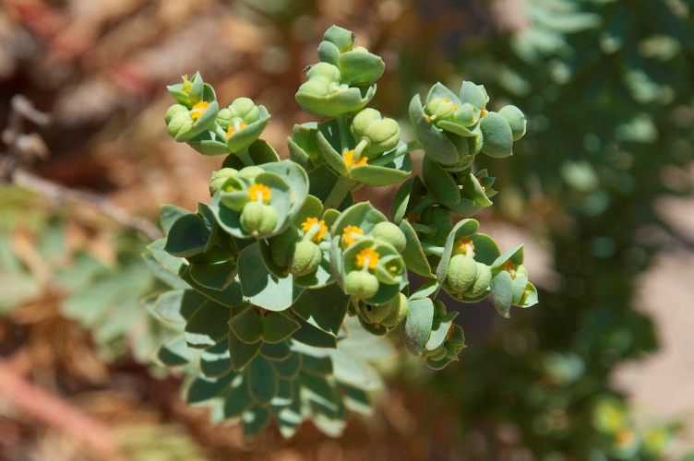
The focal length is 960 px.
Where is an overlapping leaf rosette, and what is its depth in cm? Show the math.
Location: (327, 242)
Edge pixels: (188, 400), (479, 88)
Span in pixels = sqrt((479 - 188)^2 + (400 - 88)^2) = 427 px
Physical span: about 6.4 cm
Distance = focal length * physical span / span in pixels = 960 * 6.4 / 427 = 14.4 cm
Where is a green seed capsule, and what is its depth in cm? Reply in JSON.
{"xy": [284, 246], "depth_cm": 13.6}
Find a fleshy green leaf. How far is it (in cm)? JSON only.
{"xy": [418, 325], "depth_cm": 14.1}
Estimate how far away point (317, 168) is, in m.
0.150
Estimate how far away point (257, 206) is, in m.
0.130
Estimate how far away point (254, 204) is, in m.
0.130
